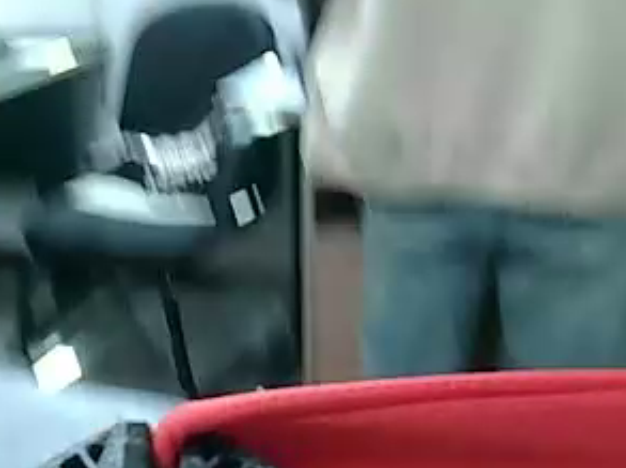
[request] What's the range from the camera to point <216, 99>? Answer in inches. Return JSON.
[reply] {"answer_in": 91.6}
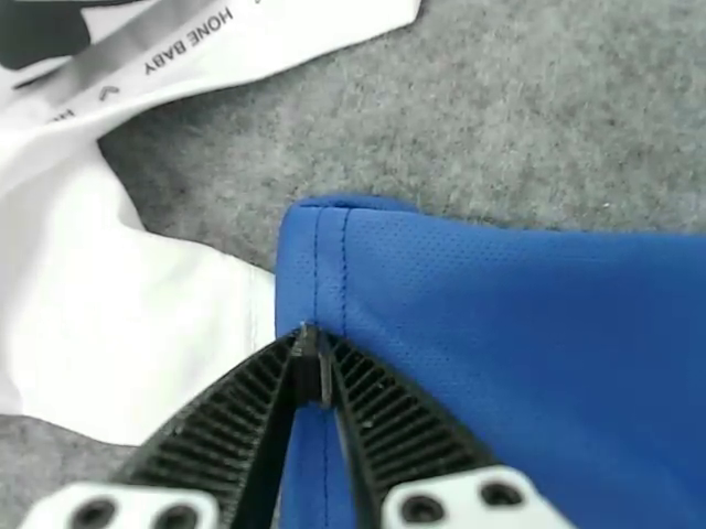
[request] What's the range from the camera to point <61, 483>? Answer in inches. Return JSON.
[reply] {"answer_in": 5.3}
